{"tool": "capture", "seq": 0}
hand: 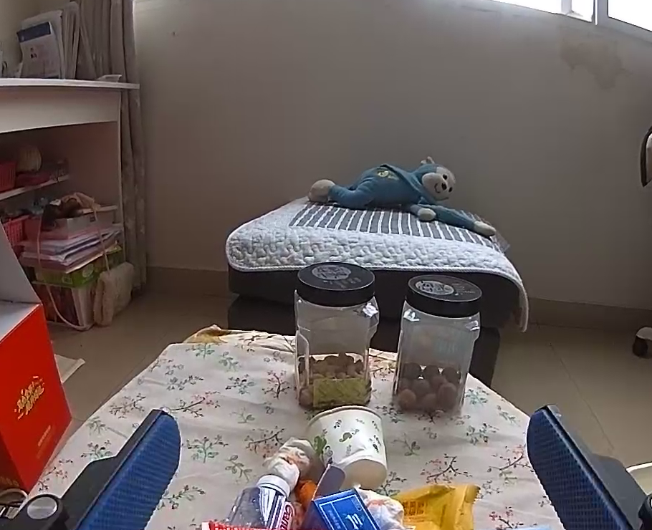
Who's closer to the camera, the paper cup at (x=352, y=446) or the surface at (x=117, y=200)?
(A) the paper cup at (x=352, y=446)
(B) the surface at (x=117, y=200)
A
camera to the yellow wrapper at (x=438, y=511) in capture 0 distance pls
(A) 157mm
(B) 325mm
B
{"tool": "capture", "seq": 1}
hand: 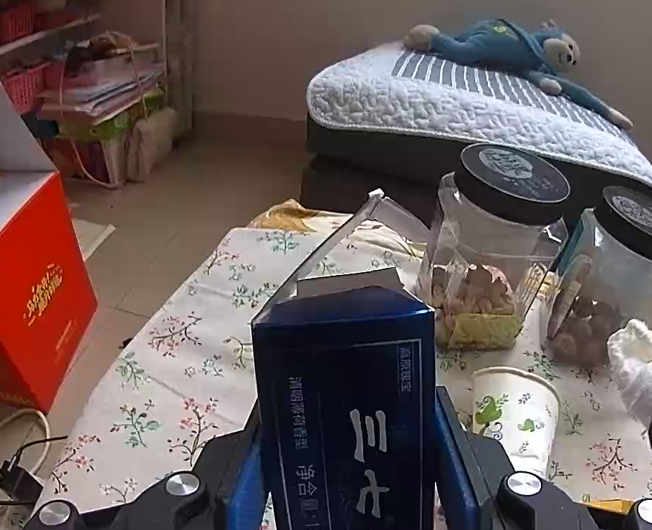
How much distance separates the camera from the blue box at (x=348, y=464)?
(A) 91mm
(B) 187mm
A
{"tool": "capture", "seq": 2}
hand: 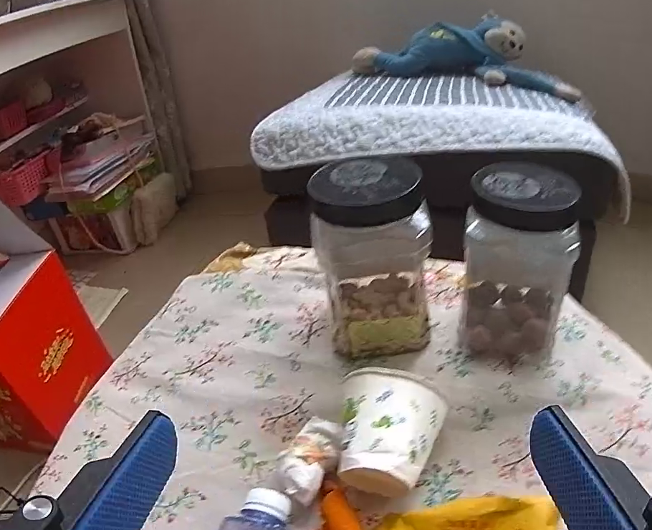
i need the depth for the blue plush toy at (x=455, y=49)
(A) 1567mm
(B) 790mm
B
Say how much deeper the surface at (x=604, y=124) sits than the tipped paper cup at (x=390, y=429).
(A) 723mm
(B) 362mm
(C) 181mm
A
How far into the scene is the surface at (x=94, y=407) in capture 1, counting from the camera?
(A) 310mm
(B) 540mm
A
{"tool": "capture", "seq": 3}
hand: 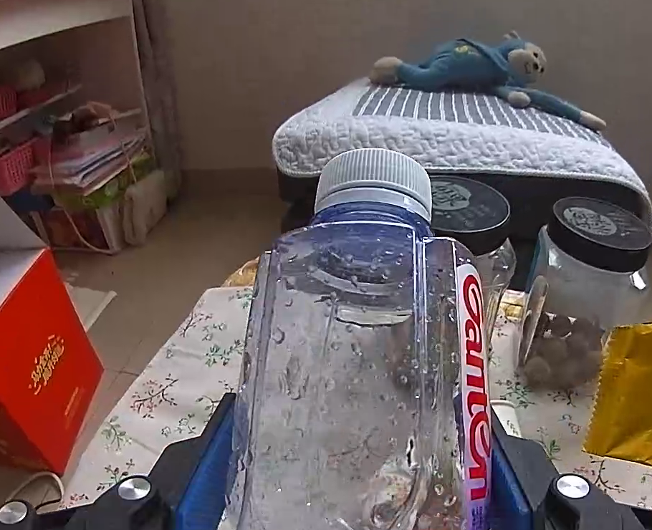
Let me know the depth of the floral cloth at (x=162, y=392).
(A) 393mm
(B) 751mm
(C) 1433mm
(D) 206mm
A
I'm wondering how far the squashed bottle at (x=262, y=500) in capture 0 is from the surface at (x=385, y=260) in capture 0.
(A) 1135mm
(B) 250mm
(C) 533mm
C
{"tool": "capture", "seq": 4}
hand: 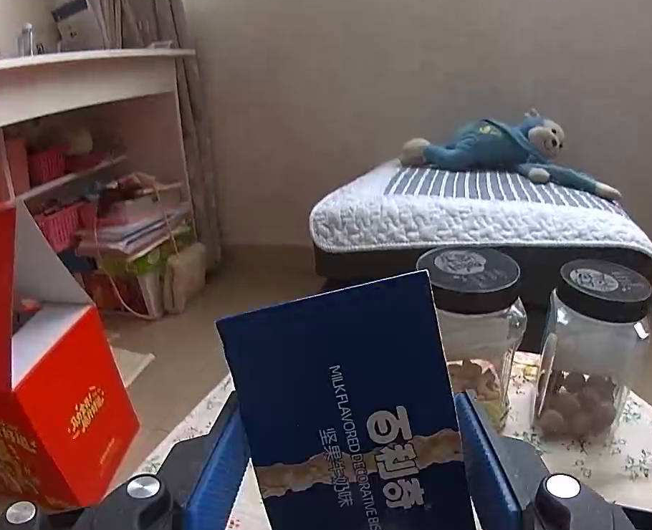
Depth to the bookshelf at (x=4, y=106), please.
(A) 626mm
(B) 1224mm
A
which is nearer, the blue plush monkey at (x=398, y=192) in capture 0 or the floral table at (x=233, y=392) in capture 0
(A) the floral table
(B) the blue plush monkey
A
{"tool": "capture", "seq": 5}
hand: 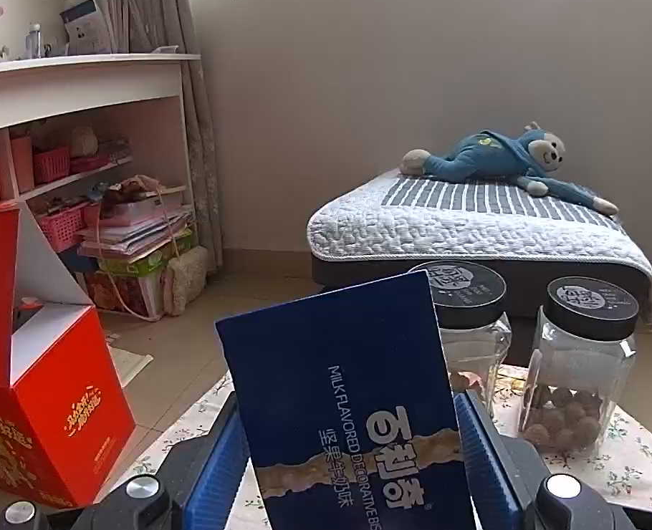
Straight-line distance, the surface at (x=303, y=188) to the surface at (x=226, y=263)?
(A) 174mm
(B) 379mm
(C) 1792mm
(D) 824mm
B
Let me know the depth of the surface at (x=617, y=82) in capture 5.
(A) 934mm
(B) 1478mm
A
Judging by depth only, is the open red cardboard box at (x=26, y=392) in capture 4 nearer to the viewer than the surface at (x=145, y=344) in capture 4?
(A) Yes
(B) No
A
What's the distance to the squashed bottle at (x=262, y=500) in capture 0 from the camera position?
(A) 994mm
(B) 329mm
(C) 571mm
B
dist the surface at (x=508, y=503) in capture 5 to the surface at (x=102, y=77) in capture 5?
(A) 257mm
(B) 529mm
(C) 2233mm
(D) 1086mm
D
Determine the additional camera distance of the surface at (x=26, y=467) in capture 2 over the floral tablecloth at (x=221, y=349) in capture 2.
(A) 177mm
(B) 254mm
A
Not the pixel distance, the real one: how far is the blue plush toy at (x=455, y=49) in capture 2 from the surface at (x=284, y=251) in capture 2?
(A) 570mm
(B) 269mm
A
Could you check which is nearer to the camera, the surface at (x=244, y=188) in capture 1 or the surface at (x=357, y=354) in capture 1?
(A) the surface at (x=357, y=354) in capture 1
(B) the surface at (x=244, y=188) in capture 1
A
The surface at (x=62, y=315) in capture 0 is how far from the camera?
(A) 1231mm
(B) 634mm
A
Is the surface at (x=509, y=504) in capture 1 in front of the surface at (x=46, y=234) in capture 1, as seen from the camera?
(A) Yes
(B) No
A
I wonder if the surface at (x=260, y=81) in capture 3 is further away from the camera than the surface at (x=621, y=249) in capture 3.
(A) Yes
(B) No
A
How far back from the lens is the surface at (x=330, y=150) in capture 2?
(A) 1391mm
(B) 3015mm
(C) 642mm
C
